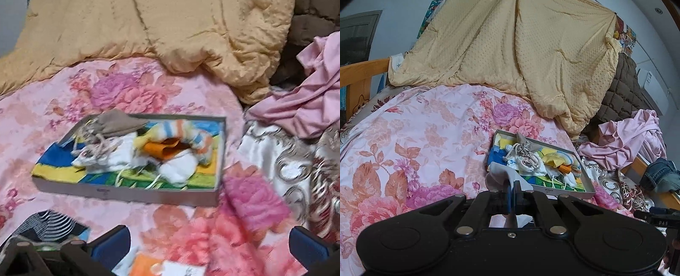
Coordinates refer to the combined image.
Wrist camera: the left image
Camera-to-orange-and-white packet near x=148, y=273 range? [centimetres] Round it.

23 centimetres or so.

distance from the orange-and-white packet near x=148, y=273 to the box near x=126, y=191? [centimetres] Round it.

roughly 17 centimetres

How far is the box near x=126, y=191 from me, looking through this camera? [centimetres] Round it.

Close to 38 centimetres.

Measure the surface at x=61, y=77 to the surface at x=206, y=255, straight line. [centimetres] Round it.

Roughly 70 centimetres in a straight line.

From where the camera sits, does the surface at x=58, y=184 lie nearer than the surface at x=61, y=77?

Yes

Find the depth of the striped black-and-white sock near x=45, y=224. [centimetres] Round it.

Somewhere near 33 centimetres.

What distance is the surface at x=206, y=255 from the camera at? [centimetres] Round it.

29 centimetres or so.

